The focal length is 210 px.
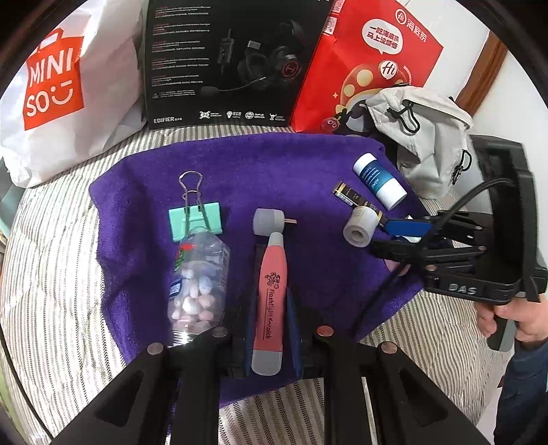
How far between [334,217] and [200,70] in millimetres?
235

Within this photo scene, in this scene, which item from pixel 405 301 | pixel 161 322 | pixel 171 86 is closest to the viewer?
pixel 161 322

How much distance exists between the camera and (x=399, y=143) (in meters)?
0.232

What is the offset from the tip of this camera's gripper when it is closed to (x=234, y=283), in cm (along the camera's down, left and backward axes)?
(0.0, 2.7, -2.4)

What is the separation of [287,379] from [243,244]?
112 mm

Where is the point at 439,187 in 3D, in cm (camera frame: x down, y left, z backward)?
(-8.4, -28.2, -25.9)

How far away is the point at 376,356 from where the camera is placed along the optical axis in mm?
64

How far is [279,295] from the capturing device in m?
0.116

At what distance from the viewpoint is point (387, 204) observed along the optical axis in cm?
23.1

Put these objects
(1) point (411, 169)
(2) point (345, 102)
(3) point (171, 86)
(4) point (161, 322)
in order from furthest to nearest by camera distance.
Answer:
(1) point (411, 169)
(2) point (345, 102)
(3) point (171, 86)
(4) point (161, 322)

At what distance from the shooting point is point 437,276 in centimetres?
10.6

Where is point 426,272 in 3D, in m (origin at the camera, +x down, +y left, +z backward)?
(0.024, -0.107, -0.114)

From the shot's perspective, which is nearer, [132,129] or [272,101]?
[132,129]

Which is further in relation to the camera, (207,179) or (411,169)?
(411,169)

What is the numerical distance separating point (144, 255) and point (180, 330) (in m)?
0.060

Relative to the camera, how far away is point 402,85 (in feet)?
0.701

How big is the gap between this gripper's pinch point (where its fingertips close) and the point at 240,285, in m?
0.033

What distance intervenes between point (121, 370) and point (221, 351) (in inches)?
4.46

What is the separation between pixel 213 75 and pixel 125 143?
5.71 inches

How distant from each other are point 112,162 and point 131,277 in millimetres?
178

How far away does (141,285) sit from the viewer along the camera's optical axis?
0.116 m

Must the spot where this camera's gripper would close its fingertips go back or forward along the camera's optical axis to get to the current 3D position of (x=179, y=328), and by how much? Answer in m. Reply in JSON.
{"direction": "back", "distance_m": 0.024}

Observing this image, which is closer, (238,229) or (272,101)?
(238,229)

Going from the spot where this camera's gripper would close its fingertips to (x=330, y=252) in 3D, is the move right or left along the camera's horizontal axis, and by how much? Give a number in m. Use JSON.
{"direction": "right", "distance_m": 0.056}

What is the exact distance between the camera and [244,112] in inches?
10.02

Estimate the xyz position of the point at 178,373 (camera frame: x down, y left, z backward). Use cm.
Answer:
(5.2, 3.6, -6.2)

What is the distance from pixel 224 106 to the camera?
23.7 centimetres
